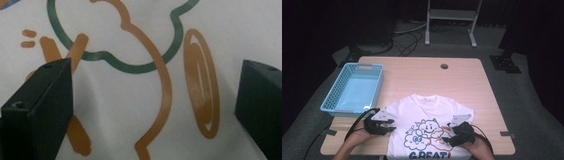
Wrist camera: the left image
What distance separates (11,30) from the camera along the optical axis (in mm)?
113

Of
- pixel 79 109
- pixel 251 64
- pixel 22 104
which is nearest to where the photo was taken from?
pixel 22 104

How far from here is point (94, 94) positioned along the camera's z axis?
10.6 centimetres

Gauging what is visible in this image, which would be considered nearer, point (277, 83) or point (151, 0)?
point (277, 83)

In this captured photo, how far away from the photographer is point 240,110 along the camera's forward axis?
99 millimetres

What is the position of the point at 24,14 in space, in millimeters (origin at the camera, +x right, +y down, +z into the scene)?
(-52, -30, 115)

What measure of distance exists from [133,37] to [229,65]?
0.137 ft

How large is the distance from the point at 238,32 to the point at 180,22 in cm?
2.6

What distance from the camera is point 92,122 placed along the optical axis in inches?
4.07

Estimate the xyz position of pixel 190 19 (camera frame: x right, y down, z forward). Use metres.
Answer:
(0.022, -0.027, 0.118)

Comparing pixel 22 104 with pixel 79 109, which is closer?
pixel 22 104

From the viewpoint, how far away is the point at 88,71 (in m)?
0.109

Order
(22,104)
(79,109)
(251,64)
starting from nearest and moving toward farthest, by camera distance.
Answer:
1. (22,104)
2. (251,64)
3. (79,109)

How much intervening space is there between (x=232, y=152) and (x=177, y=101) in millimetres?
27

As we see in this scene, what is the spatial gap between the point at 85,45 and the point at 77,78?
15 millimetres

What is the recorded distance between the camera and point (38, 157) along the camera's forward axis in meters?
0.065

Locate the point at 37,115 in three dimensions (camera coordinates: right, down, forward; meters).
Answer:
(-0.024, 0.008, 0.062)

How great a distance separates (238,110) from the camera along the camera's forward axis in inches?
4.10

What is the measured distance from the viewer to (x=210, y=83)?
0.110m

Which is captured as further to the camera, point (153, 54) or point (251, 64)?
point (153, 54)

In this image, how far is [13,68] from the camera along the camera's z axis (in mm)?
108

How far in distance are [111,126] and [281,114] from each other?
2.30 inches
